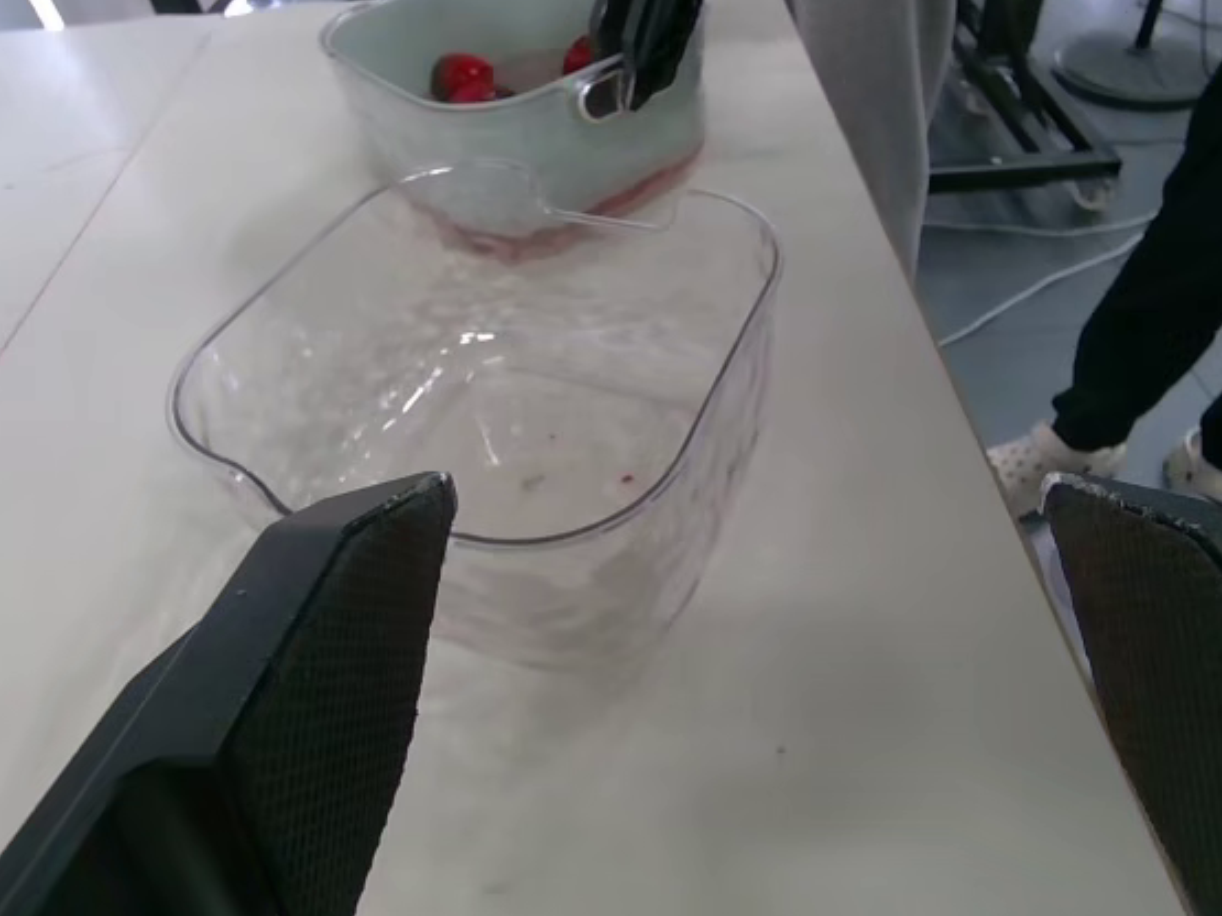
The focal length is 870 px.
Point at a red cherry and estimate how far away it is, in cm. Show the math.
Pixel: (456, 71)
Edges: (432, 77), (492, 77)
Size in the image = 492 - 432 = 60 px
Real size ~ 3.2 cm
Distance from the camera = focal length * real size / size in the image = 870 * 3.2 / 60 = 46.4 cm
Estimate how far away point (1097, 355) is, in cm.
105.0
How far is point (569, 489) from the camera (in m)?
0.300
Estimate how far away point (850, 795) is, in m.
0.224
